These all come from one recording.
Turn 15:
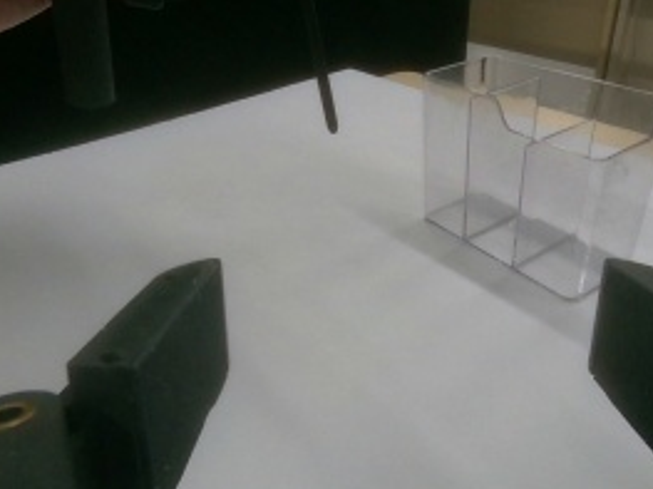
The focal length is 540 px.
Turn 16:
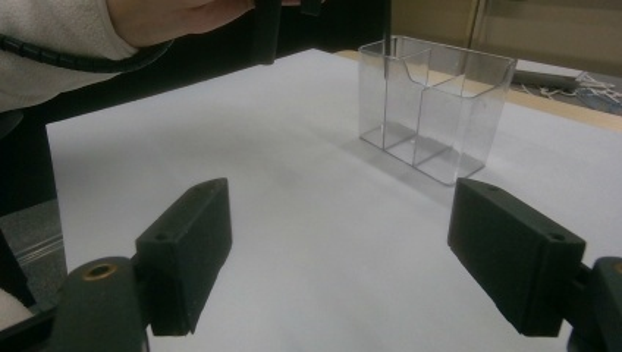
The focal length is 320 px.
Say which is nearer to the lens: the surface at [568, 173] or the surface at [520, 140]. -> the surface at [568, 173]
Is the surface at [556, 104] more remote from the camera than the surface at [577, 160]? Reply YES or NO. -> YES
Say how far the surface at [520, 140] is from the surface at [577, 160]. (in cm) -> 5.4 cm
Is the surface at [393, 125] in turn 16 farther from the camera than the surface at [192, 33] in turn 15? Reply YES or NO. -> NO
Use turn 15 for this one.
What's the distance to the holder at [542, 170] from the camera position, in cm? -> 27.2 cm
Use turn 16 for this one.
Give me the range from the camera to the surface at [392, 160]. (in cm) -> 33.1 cm
